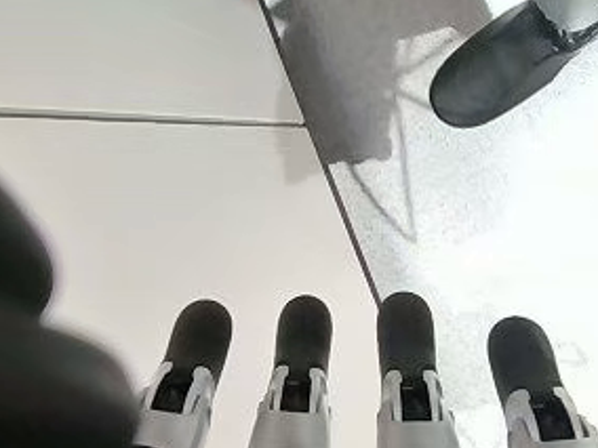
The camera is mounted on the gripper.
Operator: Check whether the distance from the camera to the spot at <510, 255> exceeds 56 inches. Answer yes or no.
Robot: no
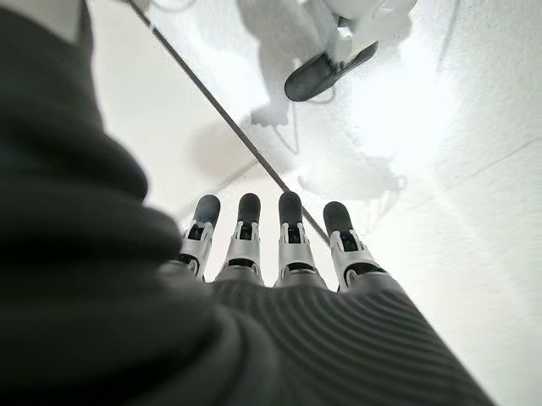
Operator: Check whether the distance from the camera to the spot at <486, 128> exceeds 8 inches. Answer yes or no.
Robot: yes
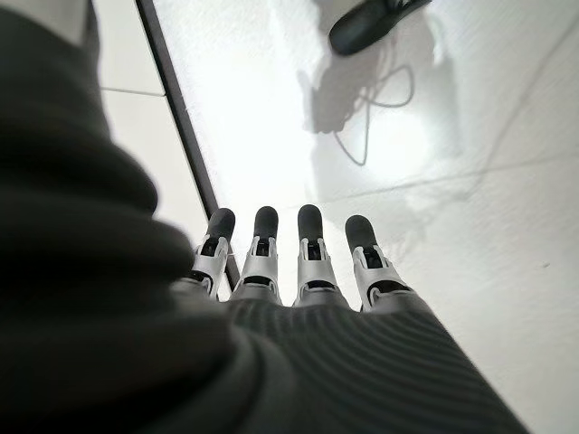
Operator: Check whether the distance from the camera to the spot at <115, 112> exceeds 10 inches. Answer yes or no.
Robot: yes
